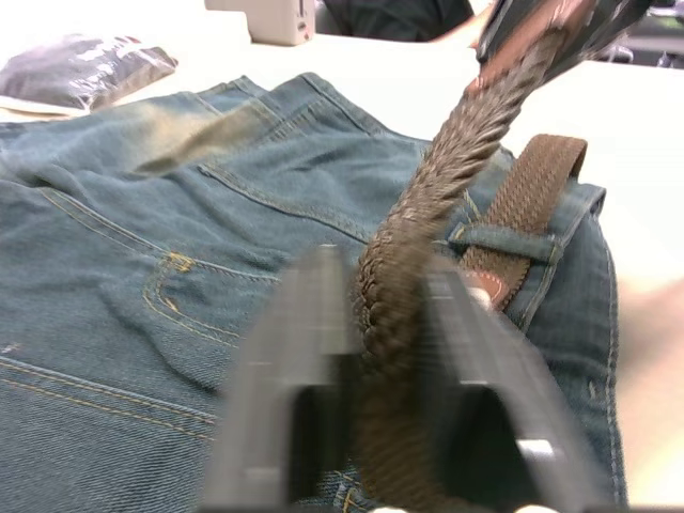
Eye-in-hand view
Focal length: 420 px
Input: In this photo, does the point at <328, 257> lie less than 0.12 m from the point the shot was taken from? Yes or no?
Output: Yes.
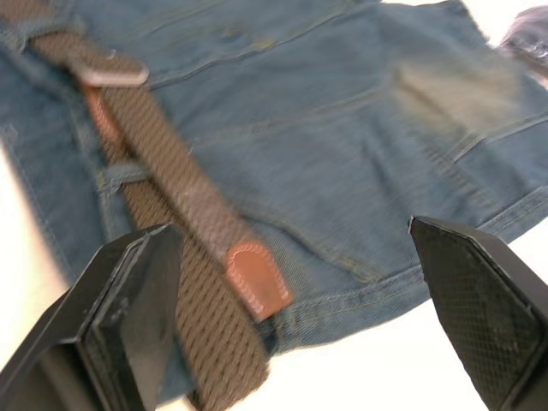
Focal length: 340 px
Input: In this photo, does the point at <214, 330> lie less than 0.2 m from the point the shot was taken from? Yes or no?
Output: Yes.
